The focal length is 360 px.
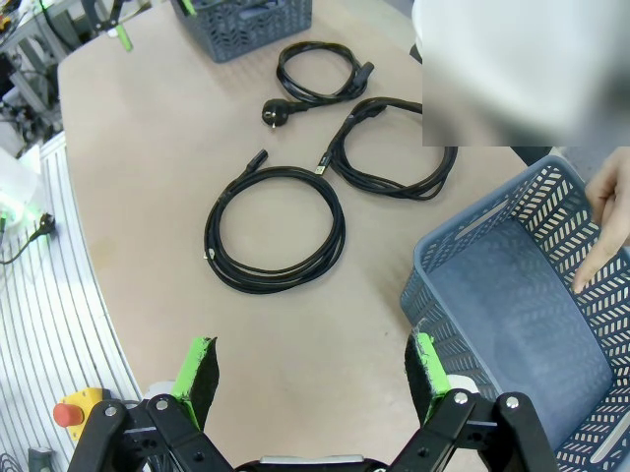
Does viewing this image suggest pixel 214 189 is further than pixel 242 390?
Yes

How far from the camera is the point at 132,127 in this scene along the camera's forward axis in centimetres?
50.8

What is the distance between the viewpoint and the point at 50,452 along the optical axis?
41.0 centimetres

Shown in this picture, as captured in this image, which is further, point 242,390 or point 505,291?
point 505,291

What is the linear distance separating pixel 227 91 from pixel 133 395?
504 mm

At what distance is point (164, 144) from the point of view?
48.9cm

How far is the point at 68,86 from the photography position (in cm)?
56.7

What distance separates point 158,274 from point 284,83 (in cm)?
33.4

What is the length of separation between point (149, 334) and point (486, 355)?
0.388 m

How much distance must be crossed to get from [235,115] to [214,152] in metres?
0.075

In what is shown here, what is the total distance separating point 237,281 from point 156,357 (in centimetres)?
13.3

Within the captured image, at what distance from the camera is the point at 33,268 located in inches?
21.63

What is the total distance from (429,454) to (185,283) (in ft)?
1.239

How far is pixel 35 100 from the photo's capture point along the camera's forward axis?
1350 millimetres

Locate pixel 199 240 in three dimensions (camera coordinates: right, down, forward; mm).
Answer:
(-146, -4, 423)

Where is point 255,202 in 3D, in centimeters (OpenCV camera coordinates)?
(-7.8, -5.2, 44.1)

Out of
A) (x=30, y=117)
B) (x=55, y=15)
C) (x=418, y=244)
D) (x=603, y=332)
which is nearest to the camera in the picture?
(x=418, y=244)

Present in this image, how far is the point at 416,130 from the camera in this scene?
1.578 feet

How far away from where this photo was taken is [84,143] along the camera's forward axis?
19.70 inches

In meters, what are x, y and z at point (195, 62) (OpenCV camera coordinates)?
(-0.224, -0.331, 0.569)

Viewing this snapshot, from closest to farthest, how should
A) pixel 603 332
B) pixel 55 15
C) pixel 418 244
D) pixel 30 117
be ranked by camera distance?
1. pixel 418 244
2. pixel 603 332
3. pixel 55 15
4. pixel 30 117

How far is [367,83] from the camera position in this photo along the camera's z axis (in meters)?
0.525

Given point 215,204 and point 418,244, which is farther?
point 215,204
